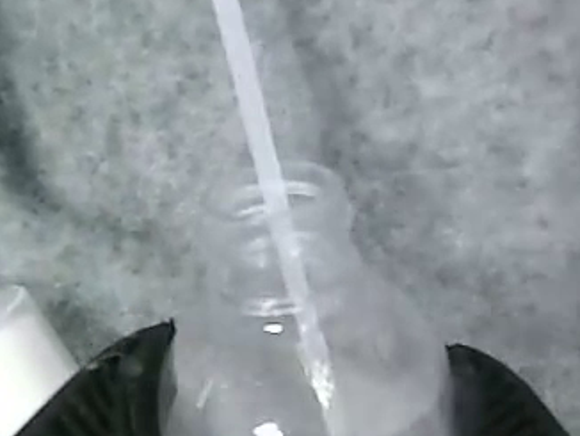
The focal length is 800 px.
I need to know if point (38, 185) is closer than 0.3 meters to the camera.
Yes.
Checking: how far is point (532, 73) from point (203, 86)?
0.049 meters.
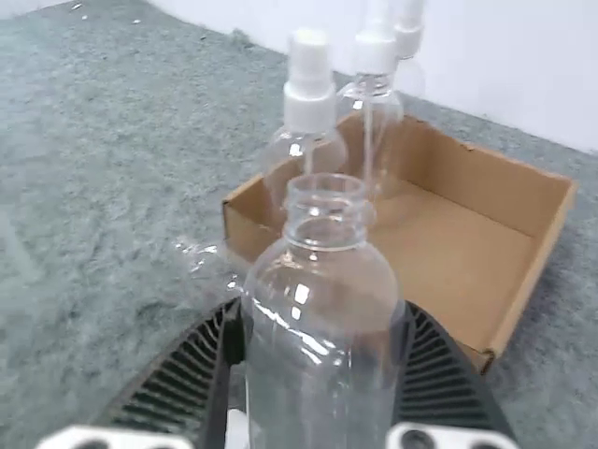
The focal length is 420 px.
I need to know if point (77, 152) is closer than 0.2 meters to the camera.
No.
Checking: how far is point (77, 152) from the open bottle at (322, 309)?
0.317 meters.
